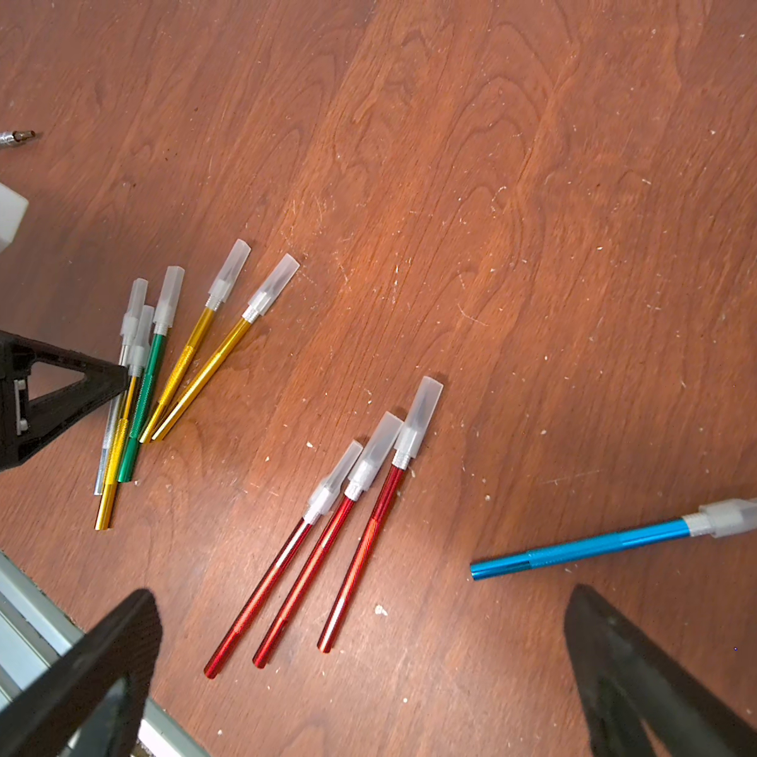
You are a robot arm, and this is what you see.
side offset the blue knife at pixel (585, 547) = Right 9.8 centimetres.
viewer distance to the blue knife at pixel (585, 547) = 18.9 centimetres.
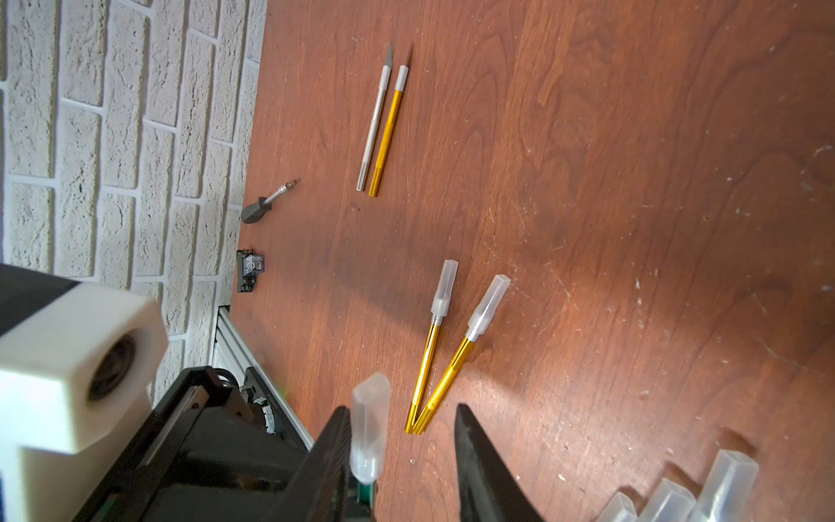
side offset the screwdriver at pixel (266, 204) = Left 22.0 centimetres.
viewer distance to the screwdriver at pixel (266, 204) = 46.6 centimetres.
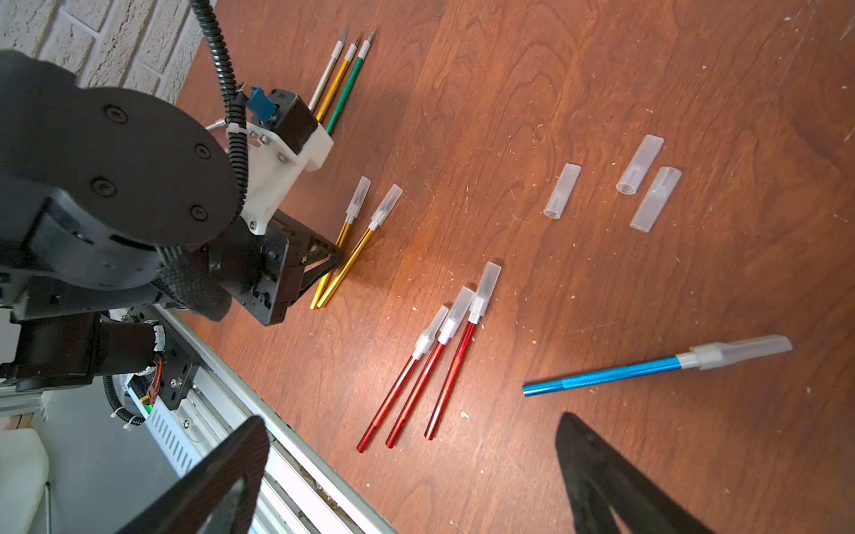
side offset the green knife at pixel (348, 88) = Left 7.8 centimetres.
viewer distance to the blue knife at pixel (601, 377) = 19.6 centimetres.
